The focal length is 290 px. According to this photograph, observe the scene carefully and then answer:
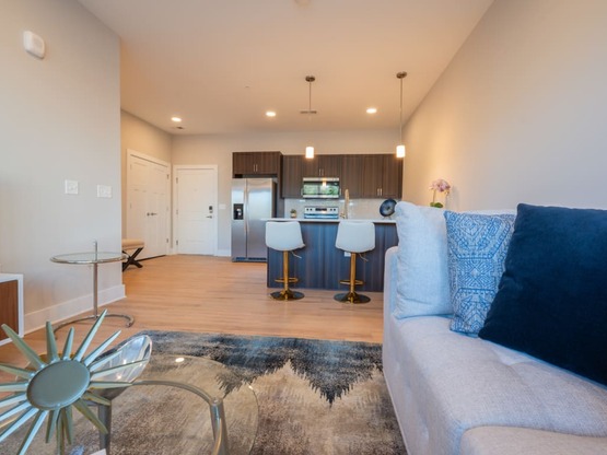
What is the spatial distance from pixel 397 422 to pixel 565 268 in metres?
0.97

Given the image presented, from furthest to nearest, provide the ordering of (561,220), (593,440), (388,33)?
(388,33) > (561,220) > (593,440)

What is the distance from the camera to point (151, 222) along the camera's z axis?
6064 mm

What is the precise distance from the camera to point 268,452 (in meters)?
1.15

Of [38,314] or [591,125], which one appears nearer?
[591,125]

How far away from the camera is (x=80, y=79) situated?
2688mm

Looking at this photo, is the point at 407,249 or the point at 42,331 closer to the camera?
the point at 407,249

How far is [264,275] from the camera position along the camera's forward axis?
15.3 ft

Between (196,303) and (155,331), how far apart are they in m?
0.78

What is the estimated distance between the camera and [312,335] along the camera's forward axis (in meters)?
2.31

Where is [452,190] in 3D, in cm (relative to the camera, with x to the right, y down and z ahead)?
(172, -43, 332)

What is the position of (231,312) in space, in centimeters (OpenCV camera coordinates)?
(-72, 84, 283)

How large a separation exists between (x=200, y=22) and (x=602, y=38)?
3112 mm

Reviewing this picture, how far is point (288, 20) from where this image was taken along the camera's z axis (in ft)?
9.22

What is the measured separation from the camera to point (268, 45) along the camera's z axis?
127 inches

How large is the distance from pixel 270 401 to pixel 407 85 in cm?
432

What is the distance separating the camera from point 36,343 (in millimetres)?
2079

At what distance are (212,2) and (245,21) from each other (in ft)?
1.14

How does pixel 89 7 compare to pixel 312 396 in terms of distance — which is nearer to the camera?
pixel 312 396

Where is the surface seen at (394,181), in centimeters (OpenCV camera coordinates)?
(190, -98, 599)

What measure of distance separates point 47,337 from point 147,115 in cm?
594

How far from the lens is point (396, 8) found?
2608mm

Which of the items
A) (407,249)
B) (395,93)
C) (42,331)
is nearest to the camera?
(407,249)
